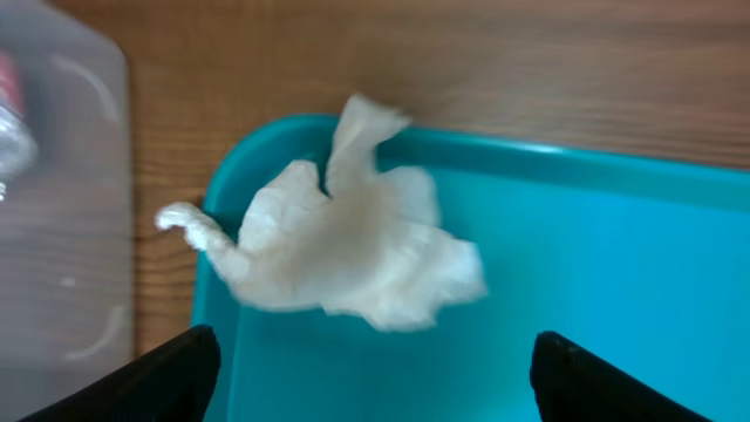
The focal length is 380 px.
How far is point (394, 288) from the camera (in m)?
0.153
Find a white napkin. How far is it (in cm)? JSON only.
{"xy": [347, 252], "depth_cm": 14.1}
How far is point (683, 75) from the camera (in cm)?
16.2
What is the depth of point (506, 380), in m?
0.175
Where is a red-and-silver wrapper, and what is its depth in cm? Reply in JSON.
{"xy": [16, 141], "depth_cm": 18.6}
